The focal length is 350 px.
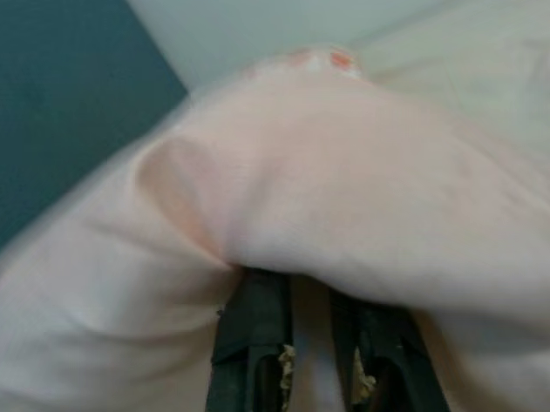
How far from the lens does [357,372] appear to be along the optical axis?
6.5 cm

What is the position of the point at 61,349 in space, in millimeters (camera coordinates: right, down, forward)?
(-46, 31, 77)

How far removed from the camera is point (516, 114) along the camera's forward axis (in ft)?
1.002

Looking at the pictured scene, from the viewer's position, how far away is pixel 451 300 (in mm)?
68

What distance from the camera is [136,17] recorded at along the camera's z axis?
3.001ft

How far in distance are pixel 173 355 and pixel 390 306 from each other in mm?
49

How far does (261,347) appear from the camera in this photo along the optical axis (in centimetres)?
6.3

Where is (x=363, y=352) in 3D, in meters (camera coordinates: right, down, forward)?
(0.016, 0.027, 0.065)

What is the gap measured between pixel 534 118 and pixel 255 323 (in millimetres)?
327

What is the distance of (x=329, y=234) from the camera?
2.76 inches

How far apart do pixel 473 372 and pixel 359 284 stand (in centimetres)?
3.0

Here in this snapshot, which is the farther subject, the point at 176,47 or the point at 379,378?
the point at 176,47

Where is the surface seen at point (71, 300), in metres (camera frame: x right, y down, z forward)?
(-0.045, 0.021, 0.078)

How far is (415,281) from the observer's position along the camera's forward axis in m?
0.068

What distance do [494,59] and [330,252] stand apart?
1.442 feet

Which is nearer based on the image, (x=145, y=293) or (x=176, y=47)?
(x=145, y=293)

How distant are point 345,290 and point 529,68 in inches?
15.50

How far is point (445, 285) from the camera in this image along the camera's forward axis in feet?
0.220

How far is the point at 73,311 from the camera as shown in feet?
0.253
